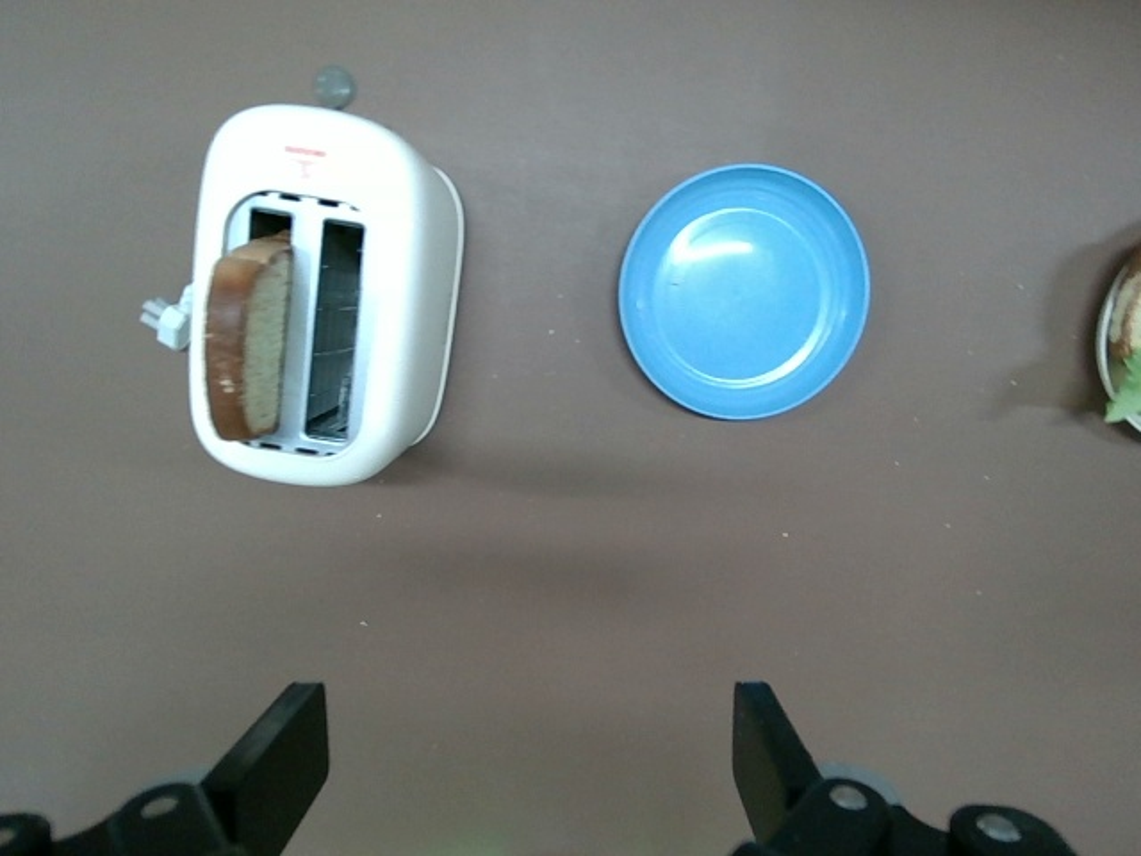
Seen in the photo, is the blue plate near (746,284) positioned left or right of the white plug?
Right.
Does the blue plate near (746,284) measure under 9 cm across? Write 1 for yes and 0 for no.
0
